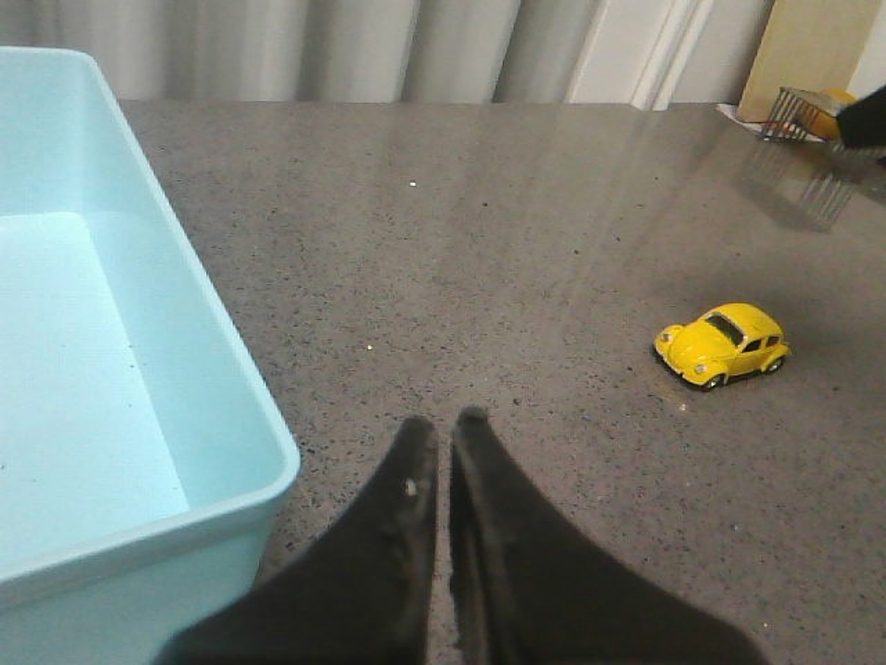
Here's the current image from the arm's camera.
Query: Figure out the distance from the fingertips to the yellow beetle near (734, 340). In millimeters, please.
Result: Roughly 382 mm.
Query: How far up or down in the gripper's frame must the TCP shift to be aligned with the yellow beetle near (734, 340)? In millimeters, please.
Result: Down 107 mm.
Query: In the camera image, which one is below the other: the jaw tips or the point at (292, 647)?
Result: The point at (292, 647).
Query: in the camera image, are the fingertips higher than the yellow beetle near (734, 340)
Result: No.
